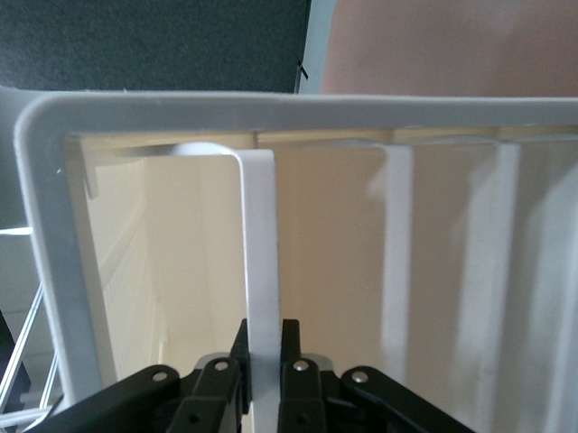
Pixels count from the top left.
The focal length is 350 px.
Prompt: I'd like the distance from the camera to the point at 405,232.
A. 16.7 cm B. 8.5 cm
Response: A. 16.7 cm

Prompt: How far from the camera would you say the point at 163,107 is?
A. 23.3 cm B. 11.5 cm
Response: B. 11.5 cm

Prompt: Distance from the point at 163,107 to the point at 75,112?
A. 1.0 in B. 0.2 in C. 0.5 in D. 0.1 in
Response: A. 1.0 in

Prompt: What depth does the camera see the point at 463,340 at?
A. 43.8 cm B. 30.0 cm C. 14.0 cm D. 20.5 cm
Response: D. 20.5 cm

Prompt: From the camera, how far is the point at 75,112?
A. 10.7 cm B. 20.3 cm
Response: A. 10.7 cm

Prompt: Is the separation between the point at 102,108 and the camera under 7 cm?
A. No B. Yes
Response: A. No

